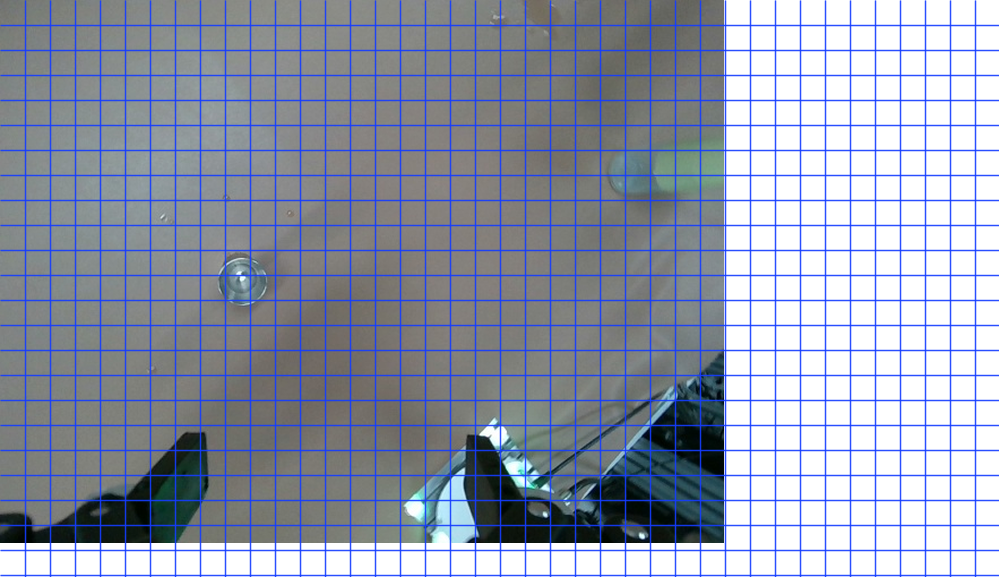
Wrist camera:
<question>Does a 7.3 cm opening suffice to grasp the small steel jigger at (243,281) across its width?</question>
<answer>Yep.</answer>
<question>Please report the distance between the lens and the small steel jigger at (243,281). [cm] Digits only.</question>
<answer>44.1</answer>
